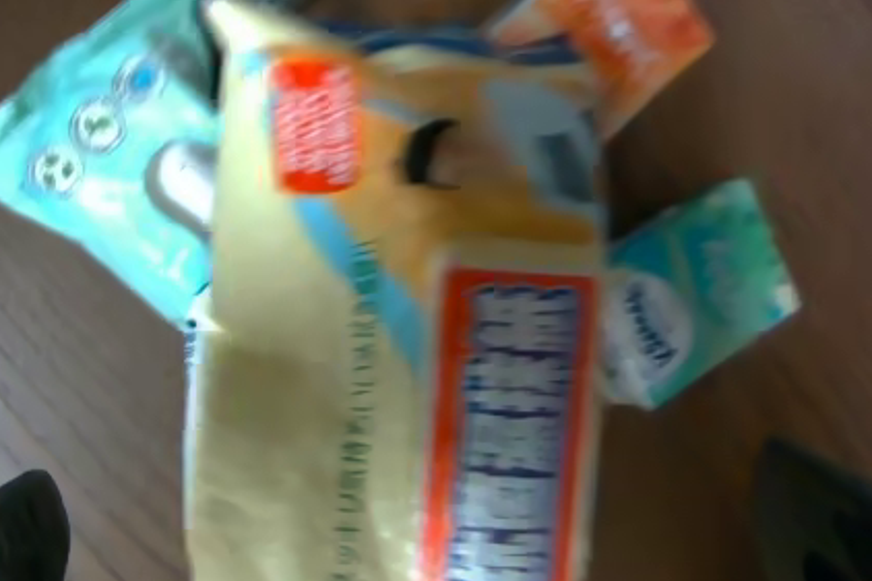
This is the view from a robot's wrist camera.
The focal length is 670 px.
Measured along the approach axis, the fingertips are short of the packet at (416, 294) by 6 centimeters.
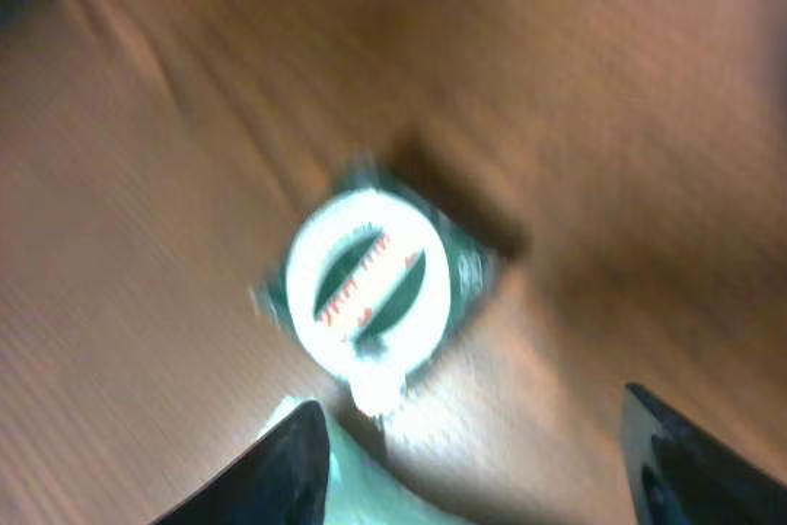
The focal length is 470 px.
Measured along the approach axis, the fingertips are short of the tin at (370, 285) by 6 centimeters.
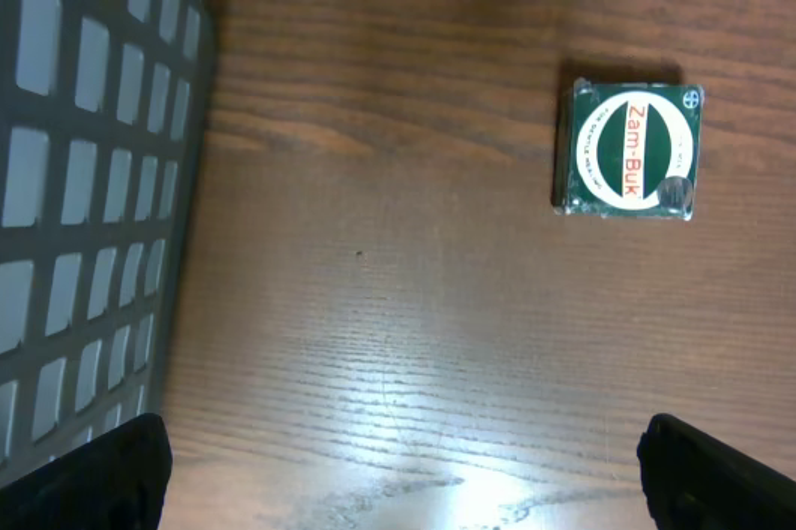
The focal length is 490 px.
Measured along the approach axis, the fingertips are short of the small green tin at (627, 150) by 16 centimeters.
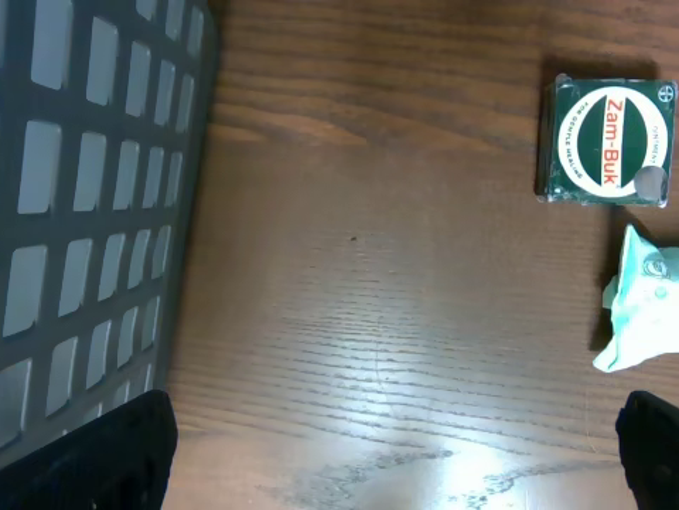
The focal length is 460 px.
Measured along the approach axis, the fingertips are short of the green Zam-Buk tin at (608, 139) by 16 centimeters.
